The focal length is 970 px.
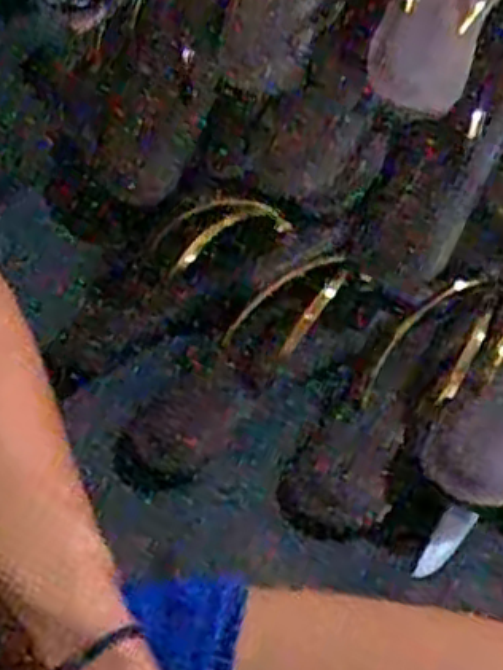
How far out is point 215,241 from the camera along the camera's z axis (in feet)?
2.283

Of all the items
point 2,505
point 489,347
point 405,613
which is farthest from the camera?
point 489,347

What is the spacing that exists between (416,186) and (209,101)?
0.167m

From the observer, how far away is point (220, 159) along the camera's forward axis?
708 mm

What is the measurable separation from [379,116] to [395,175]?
45mm

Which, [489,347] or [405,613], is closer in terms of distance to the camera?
[405,613]

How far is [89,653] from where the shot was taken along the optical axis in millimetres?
365

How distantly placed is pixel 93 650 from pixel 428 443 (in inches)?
13.19

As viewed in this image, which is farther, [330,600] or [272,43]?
[272,43]

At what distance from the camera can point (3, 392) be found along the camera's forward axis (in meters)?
0.395

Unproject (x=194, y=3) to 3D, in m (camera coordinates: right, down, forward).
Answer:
(-0.043, -0.247, 0.707)

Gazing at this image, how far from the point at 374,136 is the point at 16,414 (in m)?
0.380

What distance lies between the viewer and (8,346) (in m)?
0.404

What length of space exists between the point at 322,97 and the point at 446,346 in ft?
0.655

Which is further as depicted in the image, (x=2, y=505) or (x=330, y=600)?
(x=330, y=600)

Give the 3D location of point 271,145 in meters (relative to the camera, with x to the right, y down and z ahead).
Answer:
(0.014, -0.138, 0.699)

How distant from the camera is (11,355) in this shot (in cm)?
40.2

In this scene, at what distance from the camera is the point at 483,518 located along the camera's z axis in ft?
2.055

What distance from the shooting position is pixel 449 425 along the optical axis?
25.58 inches

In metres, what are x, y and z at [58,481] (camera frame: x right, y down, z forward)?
(-0.074, 0.055, 0.390)

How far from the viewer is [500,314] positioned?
650 mm

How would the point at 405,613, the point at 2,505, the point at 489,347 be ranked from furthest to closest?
the point at 489,347 → the point at 405,613 → the point at 2,505

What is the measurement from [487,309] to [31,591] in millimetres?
384
